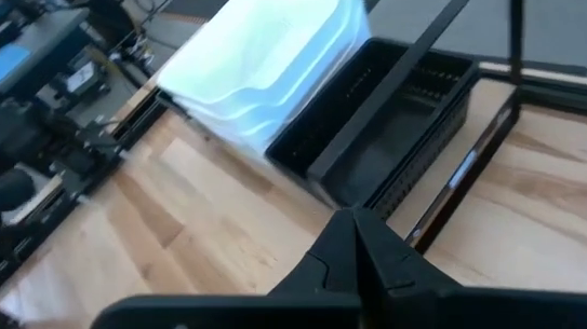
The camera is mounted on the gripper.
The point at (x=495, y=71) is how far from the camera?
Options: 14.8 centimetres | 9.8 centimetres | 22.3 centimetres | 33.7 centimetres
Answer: 33.7 centimetres
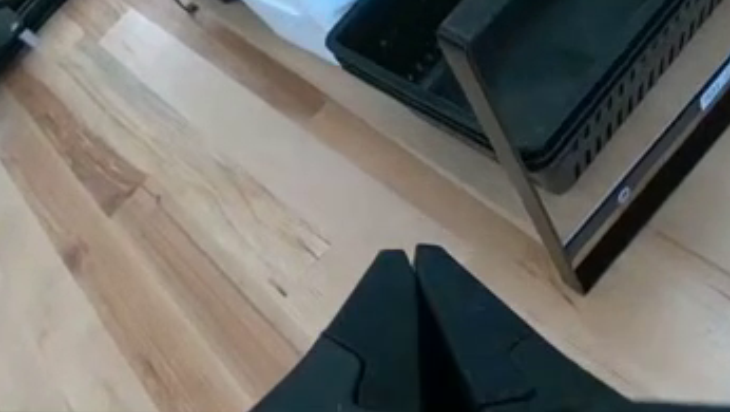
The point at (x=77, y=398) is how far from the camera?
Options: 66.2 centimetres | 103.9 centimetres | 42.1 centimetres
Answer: 42.1 centimetres
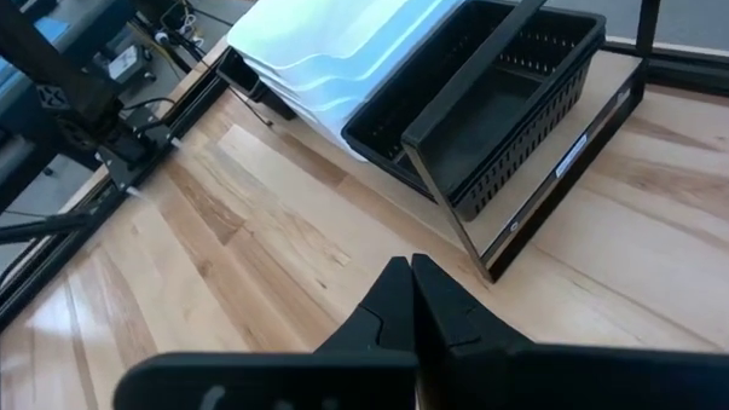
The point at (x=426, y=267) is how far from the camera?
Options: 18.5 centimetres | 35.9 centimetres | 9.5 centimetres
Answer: 9.5 centimetres
